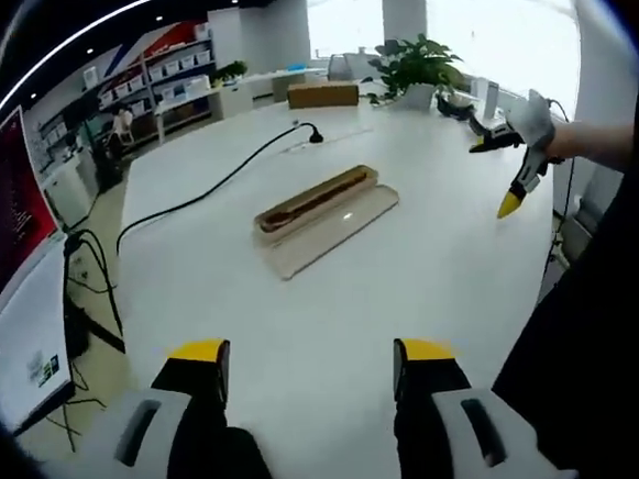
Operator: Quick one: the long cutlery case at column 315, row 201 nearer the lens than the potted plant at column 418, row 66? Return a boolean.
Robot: True
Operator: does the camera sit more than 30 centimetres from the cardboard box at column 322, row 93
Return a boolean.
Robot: True
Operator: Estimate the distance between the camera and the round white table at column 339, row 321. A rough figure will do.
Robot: It's about 24 centimetres away.
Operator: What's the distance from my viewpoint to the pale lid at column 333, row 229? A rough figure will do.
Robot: I'd estimate 34 centimetres.
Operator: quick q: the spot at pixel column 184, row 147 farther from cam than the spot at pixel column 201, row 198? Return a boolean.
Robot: True
